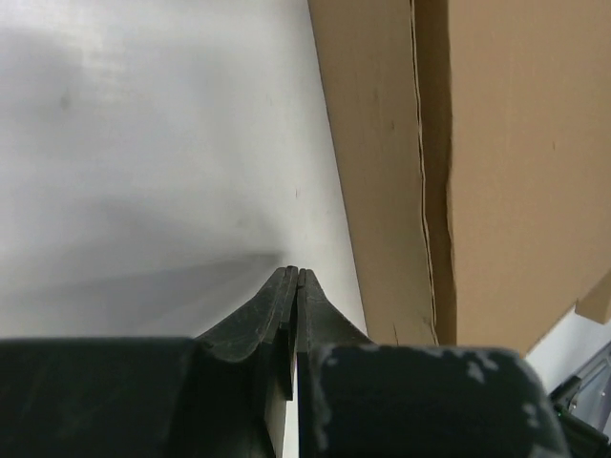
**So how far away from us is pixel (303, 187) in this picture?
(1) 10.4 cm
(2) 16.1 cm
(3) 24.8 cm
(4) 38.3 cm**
(2)

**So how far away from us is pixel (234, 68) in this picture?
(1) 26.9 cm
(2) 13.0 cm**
(2)

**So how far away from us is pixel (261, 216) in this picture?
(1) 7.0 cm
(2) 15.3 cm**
(2)

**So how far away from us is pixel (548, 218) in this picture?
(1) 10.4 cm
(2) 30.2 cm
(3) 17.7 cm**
(3)

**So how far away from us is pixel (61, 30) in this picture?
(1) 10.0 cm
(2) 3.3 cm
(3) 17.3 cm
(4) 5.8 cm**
(1)

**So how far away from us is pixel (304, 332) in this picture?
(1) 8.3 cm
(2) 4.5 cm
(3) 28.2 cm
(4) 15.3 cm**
(1)

